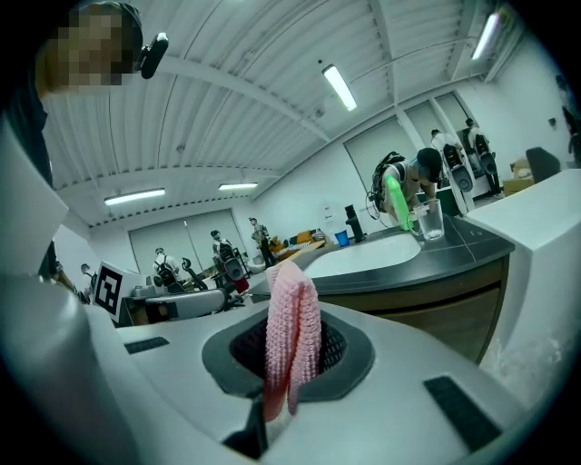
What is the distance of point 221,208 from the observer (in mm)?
4635

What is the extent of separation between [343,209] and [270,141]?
2.54m

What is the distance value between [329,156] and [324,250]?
3.67 meters

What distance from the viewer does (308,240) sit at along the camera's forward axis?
4.24 m

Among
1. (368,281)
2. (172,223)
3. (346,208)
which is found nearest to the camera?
(368,281)

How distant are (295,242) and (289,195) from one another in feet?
5.31

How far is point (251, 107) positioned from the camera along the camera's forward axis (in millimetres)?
1669

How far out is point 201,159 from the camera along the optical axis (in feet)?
7.48

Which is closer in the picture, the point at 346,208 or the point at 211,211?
the point at 346,208

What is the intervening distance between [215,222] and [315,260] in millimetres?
4808

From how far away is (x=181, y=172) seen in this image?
219.4 cm

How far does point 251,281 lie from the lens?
3.58 meters

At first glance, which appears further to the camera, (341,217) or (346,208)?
(341,217)

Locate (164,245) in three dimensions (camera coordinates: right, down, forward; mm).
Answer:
(-3689, 418, 3140)

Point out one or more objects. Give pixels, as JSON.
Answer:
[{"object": "pink cloth", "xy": [292, 331]}, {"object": "brown cabinet doors", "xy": [454, 323]}]

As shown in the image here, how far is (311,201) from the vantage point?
413.2 centimetres

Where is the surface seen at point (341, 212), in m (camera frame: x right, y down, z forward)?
(1.398, -0.539, 3.713)

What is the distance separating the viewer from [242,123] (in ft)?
6.30
